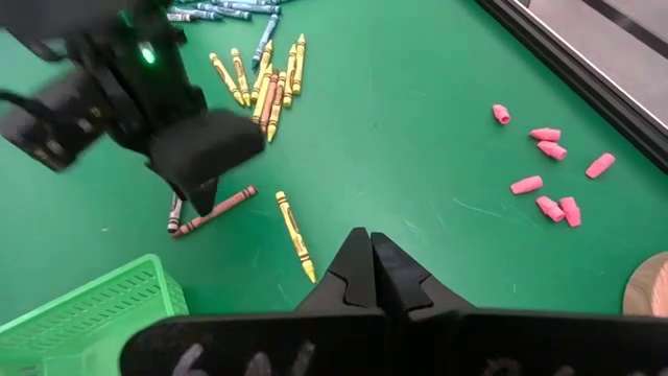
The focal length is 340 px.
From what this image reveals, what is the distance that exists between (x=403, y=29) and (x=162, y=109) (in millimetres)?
351

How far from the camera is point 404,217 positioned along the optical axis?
0.336 metres

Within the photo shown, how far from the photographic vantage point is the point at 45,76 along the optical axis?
0.495 meters

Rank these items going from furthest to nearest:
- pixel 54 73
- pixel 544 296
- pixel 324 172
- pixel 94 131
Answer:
pixel 54 73, pixel 324 172, pixel 544 296, pixel 94 131

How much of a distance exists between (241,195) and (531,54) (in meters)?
0.390

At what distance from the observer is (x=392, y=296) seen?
0.251 feet

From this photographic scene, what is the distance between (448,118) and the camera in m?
0.390

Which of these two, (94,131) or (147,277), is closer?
(94,131)

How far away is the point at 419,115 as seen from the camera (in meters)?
0.395

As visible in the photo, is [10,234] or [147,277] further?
[10,234]

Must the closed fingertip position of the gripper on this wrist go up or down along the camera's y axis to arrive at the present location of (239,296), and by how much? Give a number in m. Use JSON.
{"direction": "down", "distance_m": 0.076}

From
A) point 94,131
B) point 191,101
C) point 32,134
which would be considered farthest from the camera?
point 191,101

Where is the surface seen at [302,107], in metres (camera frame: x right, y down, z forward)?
(-0.046, -0.105, 0.417)

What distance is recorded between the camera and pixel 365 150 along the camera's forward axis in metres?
0.378

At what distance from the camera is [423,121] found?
39.1 cm

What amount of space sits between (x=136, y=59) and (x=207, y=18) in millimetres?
359

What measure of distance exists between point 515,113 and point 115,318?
0.451 meters

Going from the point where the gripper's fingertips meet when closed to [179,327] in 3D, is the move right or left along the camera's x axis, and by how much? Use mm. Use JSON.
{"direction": "left", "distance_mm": 28}

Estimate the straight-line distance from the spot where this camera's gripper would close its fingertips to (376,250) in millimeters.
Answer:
19

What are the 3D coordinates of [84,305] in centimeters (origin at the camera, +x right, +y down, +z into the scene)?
(-20.6, 9.0, 27.3)

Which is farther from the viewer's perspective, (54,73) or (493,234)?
(54,73)

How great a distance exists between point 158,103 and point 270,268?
170 millimetres

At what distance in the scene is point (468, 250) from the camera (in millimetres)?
315

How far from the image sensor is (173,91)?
24.3 centimetres

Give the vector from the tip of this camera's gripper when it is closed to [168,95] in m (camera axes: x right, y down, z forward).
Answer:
(-0.132, -0.088, 0.132)

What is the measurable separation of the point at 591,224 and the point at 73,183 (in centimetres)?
55.0

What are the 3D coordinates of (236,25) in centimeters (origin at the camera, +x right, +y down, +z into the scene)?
(-15.3, -24.8, 50.5)
